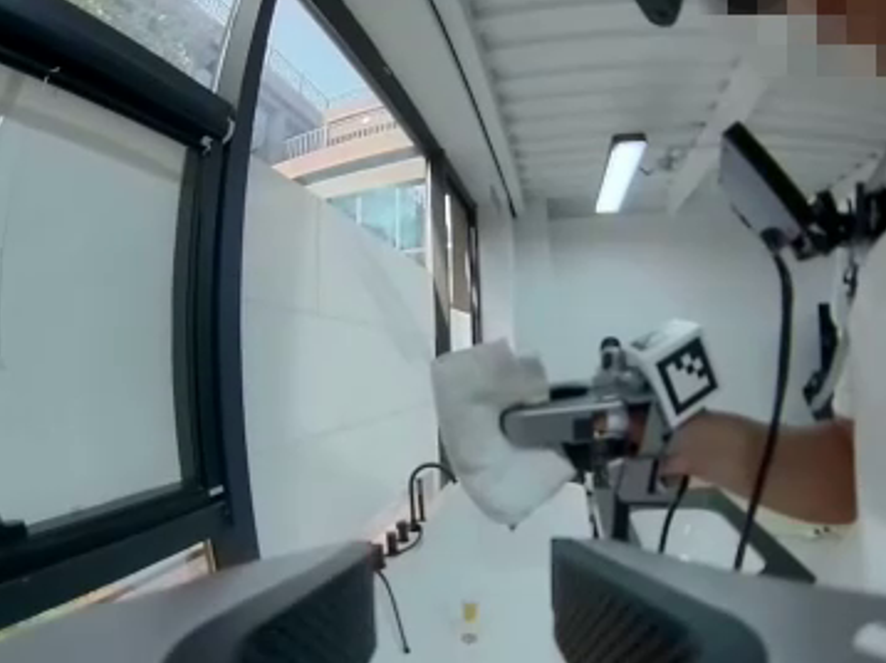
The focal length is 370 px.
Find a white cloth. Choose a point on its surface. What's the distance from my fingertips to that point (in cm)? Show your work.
Where the fingertips would meet: at (462, 528), depth ~ 11.0 cm
White cloth: at (476, 382), depth ~ 30.4 cm
Forward = object depth - fingertip depth = 30.4 - 11.0 = 19.4 cm
Right of the fingertips ~ 2.5 cm
Down from the fingertips ~ -3.3 cm
Distance = sqrt(forward**2 + right**2 + down**2) = sqrt(19.4**2 + 2.5**2 + (-3.3)**2) = 19.8 cm
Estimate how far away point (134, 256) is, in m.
0.521
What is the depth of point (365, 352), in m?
1.234
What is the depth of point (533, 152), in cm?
221.6
